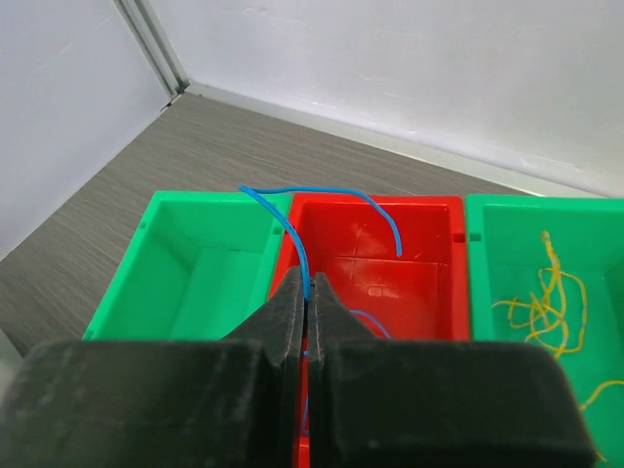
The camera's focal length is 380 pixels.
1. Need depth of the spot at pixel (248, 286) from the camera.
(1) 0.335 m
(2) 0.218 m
(1) 0.335 m
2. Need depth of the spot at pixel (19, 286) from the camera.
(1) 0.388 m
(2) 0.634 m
(1) 0.388 m
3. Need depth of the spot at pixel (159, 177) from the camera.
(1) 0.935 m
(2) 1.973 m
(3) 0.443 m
(3) 0.443 m
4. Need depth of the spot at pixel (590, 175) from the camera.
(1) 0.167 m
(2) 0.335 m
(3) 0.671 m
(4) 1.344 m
(2) 0.335 m
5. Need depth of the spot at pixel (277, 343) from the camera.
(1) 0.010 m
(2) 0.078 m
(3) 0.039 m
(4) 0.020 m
(2) 0.078 m
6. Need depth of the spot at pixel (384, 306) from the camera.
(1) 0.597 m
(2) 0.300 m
(2) 0.300 m
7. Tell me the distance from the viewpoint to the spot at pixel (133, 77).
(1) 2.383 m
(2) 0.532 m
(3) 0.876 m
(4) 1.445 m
(2) 0.532 m
